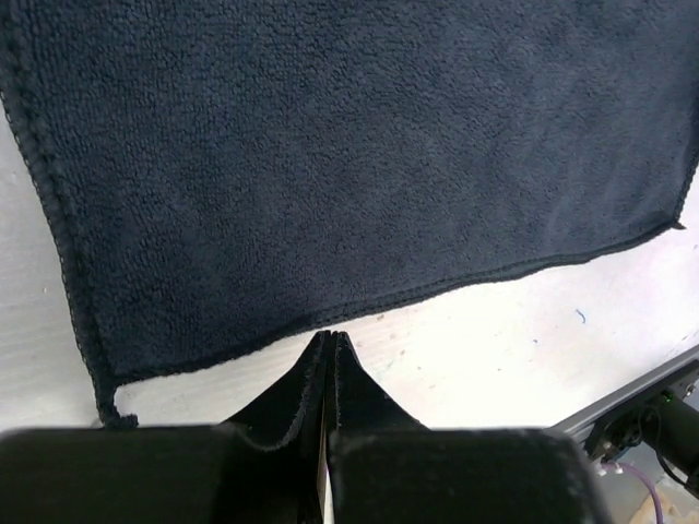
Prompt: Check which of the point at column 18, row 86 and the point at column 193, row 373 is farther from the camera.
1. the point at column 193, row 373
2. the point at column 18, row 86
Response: 1

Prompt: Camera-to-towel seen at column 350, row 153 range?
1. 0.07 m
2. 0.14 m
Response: 2

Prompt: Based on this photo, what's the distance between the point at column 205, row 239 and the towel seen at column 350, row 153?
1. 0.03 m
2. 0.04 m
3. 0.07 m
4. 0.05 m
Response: 4

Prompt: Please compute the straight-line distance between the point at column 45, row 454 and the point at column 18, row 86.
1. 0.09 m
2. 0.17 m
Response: 1

